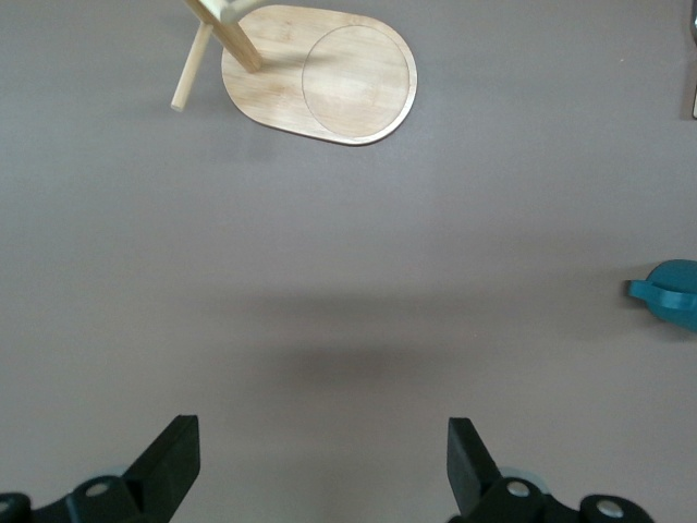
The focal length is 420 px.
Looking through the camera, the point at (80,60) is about 478 mm away.
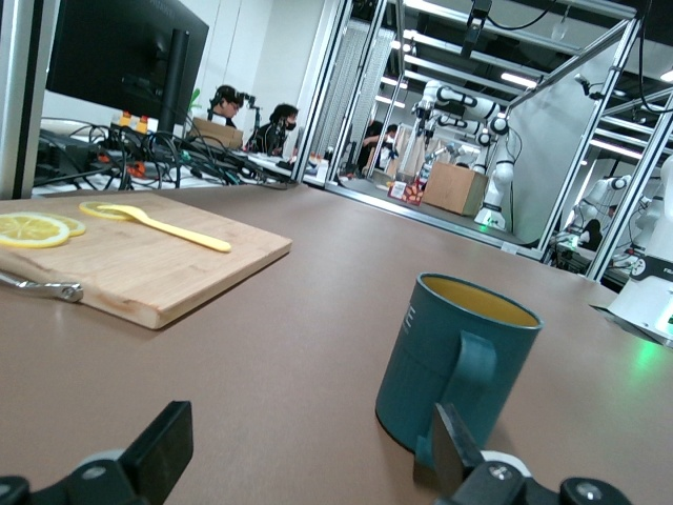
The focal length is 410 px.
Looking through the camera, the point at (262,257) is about 476 mm away.
